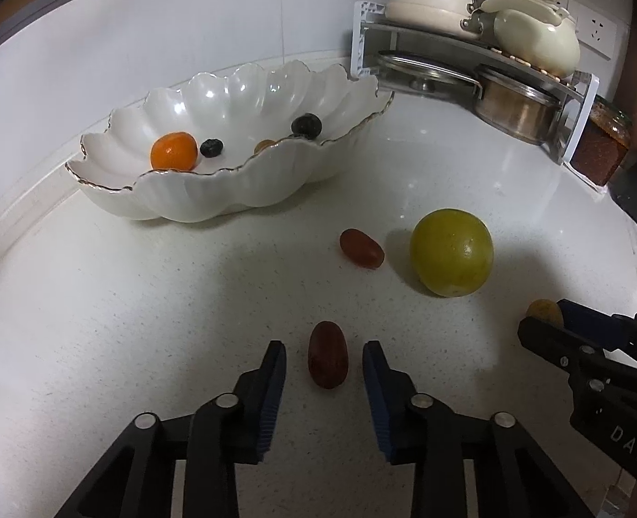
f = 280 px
Question: What's the depth of the spot at x=126, y=385 in this frame (mm)? No need to be exact. Number only.
Answer: 115

Question: Calculate the distance from the spot at x=297, y=257 to the spot at x=402, y=160. In mm, please. No need to be exact. Number only.
Answer: 156

Question: How far away does the spot at x=111, y=250 sit from the point where this was shot (mm)? No need to be exact. Number only.
Answer: 180

Question: How far does the spot at x=525, y=244 lie from the point of view of this shot (mm)? No need to be exact. Number only.
Answer: 183

Question: What distance separates the spot at x=525, y=244 from the spot at x=126, y=385 (mm)? No need to be exact. Number only.
Answer: 291

Question: Between the spot at x=277, y=82 and the spot at x=297, y=257, which is nearer the lens?
Answer: spot at x=297, y=257

